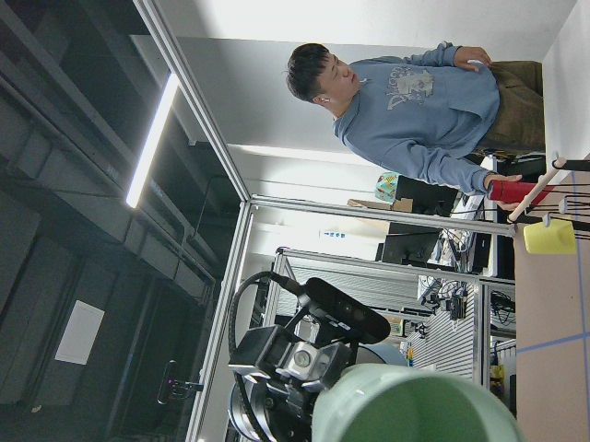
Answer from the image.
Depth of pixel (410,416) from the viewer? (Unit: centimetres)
Roughly 20.2 centimetres from the viewpoint.

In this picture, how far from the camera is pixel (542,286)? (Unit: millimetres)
About 1147 millimetres from the camera.

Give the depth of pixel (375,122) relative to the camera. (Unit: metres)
The depth is 1.643 metres.

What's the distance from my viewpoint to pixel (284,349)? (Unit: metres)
Maybe 0.247 metres.

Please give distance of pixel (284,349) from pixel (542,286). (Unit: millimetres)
roughly 1130 millimetres

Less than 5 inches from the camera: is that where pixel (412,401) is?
No.

